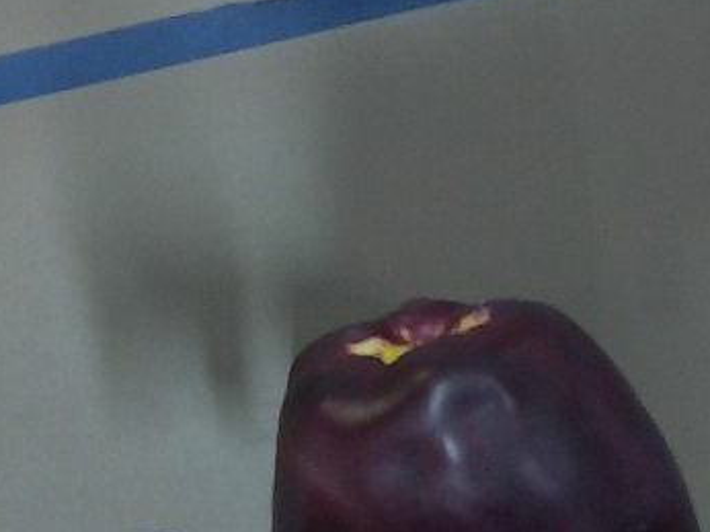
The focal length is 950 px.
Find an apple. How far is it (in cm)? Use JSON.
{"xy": [491, 518], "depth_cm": 15.2}
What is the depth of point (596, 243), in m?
0.19
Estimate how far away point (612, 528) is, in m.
0.16
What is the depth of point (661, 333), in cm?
19.5
